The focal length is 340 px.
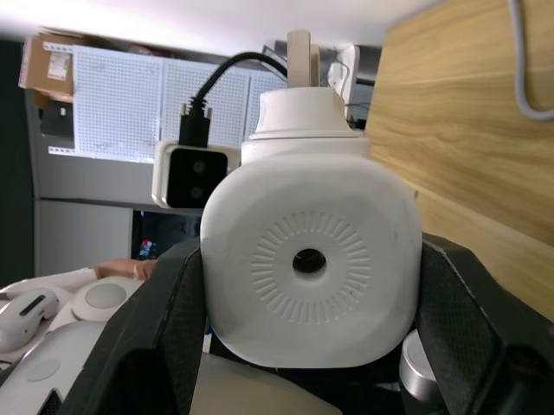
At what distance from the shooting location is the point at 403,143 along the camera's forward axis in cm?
53.7

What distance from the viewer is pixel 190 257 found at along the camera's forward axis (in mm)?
82

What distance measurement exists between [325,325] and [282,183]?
0.129ft

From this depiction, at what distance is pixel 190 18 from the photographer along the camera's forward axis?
87.3 centimetres

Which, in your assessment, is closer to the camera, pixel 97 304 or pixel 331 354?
pixel 331 354

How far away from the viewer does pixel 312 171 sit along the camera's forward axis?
0.263ft

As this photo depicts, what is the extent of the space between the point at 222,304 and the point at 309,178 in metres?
0.039

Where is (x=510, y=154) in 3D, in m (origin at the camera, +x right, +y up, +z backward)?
(0.229, 0.057, -0.327)

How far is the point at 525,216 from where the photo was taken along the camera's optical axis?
0.303m

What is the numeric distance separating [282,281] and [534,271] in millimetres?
303

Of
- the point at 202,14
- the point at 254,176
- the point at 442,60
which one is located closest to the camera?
the point at 254,176

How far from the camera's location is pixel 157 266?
7.8 centimetres

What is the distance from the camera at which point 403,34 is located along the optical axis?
0.570m

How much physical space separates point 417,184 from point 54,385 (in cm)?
46.5

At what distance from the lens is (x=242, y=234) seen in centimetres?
8.2

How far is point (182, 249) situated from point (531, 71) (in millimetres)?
376

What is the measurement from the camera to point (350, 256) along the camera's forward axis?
85 millimetres

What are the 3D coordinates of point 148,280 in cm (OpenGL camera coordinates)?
(-2.8, -1.5, -7.3)

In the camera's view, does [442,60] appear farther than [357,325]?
Yes

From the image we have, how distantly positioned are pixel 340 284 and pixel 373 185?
0.087 feet

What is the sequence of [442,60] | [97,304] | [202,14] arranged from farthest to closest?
[202,14] > [442,60] > [97,304]

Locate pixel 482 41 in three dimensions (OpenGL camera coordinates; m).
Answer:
(0.234, 0.195, -0.377)

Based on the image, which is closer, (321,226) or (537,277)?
(321,226)
